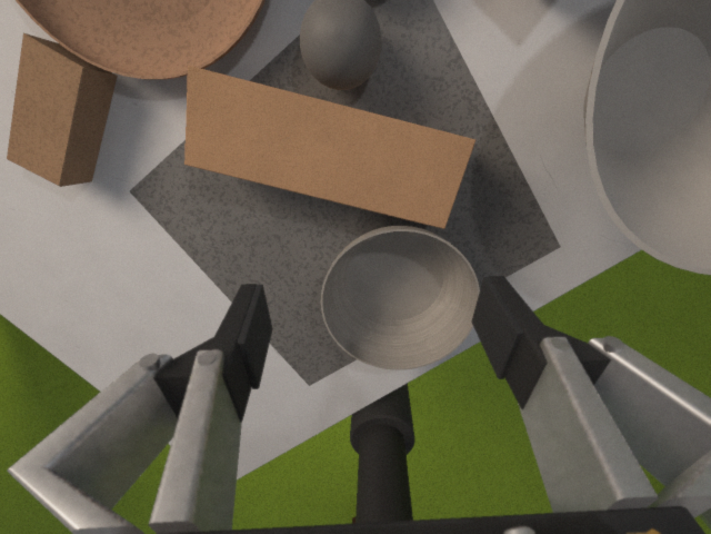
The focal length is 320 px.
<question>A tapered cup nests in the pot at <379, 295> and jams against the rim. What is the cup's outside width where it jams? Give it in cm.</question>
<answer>14.8cm</answer>
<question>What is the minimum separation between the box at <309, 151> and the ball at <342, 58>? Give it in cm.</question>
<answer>1.2cm</answer>
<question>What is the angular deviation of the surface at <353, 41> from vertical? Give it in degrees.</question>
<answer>65°</answer>
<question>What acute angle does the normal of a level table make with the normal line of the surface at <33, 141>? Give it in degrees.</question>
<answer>0°</answer>
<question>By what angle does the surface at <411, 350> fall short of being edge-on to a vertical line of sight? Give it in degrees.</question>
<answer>13°</answer>
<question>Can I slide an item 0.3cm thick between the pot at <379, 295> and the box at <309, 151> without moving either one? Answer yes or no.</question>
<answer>Yes</answer>
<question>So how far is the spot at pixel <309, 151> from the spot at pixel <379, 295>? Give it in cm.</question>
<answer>18.3cm</answer>
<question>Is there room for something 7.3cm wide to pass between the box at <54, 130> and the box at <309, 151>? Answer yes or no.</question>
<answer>Yes</answer>
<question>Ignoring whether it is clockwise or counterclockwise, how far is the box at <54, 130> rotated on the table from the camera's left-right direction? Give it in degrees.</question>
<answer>60°</answer>
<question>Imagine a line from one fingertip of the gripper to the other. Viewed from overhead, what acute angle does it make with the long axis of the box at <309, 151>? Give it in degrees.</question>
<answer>14°</answer>
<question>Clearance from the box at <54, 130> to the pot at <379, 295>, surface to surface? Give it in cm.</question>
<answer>26.7cm</answer>
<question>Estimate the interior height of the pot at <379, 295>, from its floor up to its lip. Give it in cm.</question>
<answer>6.4cm</answer>
